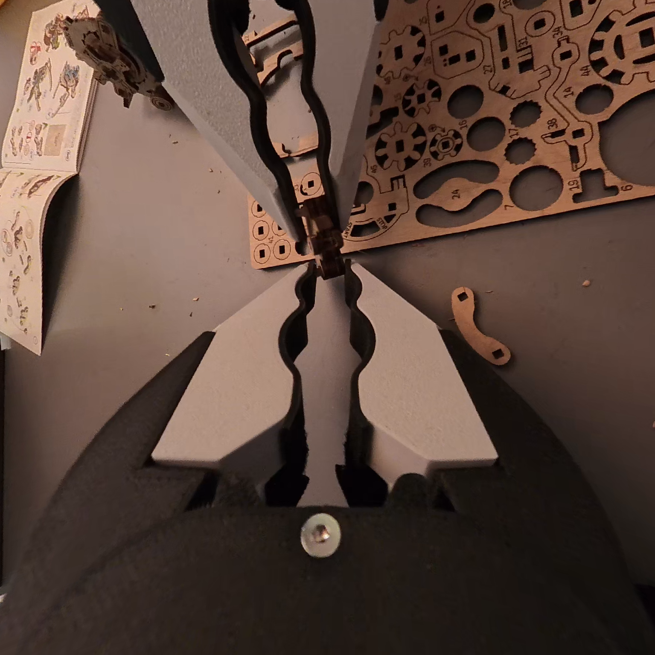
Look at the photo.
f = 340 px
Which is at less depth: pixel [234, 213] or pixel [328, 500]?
pixel [328, 500]
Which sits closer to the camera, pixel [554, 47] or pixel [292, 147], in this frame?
pixel [554, 47]
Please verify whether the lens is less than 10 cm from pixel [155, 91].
no
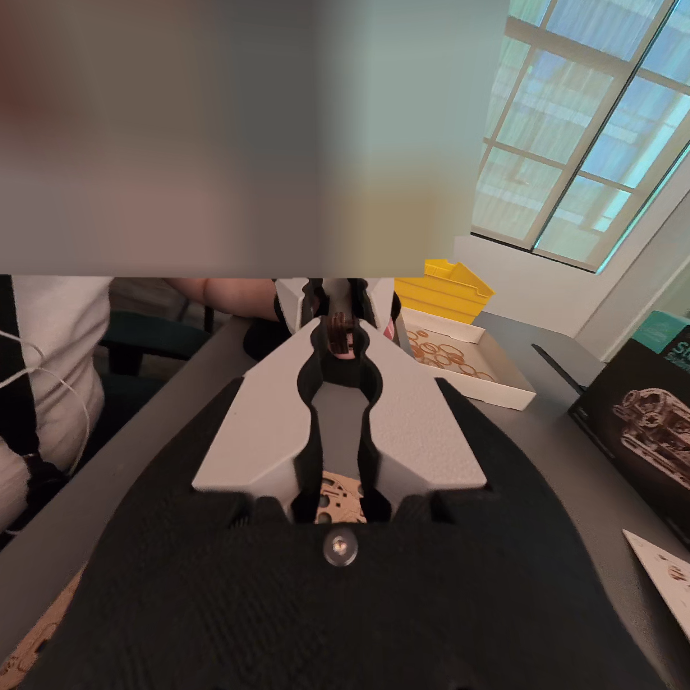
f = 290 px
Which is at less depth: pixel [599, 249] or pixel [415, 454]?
pixel [415, 454]
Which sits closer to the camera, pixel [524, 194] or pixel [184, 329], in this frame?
pixel [184, 329]
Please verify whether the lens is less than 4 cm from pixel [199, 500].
no
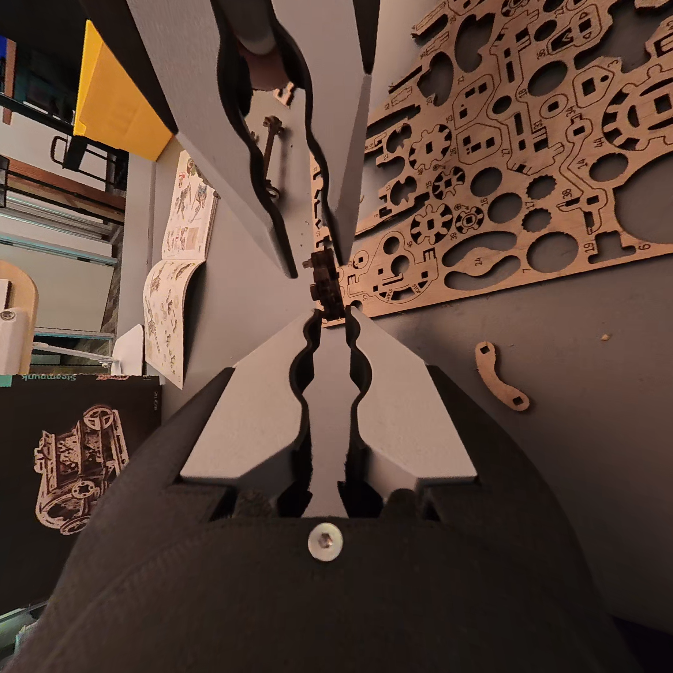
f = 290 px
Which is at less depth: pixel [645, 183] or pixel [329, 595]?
pixel [329, 595]
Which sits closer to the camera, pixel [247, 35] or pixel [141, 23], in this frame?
pixel [141, 23]
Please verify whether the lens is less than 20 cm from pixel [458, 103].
yes
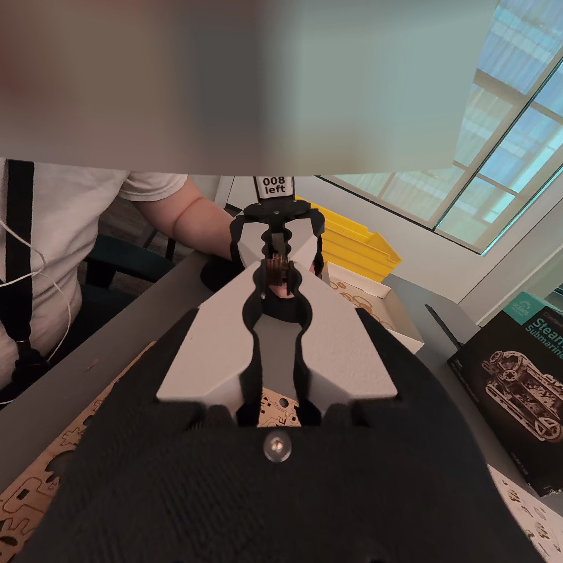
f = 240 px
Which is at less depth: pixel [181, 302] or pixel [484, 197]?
pixel [181, 302]
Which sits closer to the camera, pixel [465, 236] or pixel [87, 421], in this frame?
pixel [87, 421]
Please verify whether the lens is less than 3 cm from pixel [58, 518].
no
